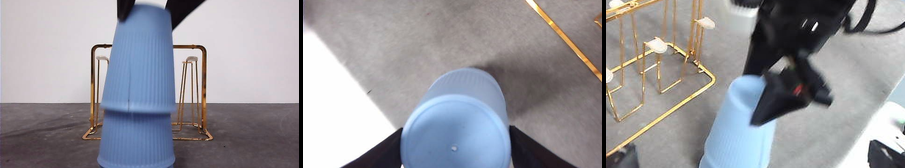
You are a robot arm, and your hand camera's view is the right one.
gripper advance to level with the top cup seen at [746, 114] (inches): 8
